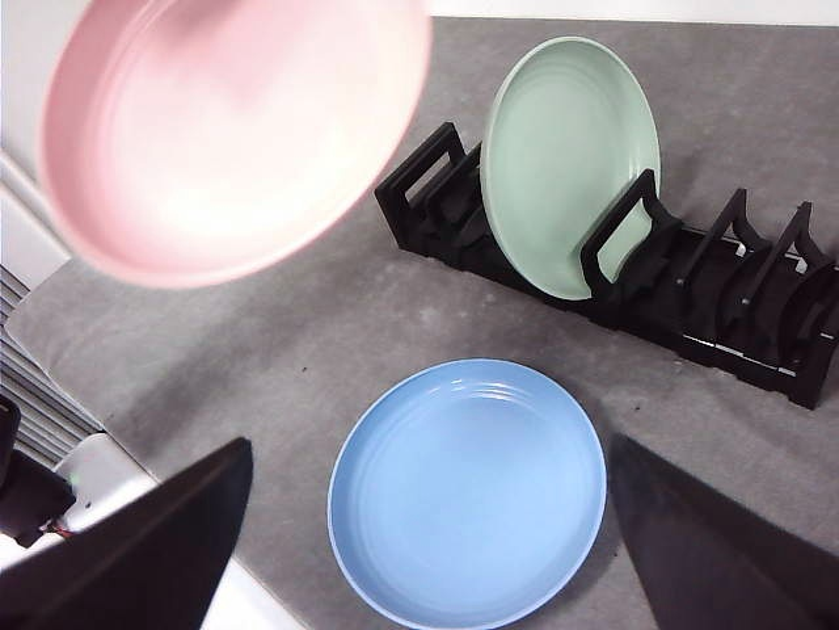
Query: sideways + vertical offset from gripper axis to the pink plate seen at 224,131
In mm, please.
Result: 112 millimetres to the left, 47 millimetres up
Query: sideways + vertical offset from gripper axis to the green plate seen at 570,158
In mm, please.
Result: 114 millimetres to the right, 16 millimetres up
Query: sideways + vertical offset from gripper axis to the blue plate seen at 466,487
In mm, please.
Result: 26 millimetres to the right, 200 millimetres down
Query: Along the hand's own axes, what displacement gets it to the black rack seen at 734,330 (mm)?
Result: 218 millimetres to the right, 93 millimetres down, 289 millimetres forward
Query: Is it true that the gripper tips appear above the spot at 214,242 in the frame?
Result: no
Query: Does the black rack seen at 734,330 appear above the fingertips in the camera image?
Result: yes
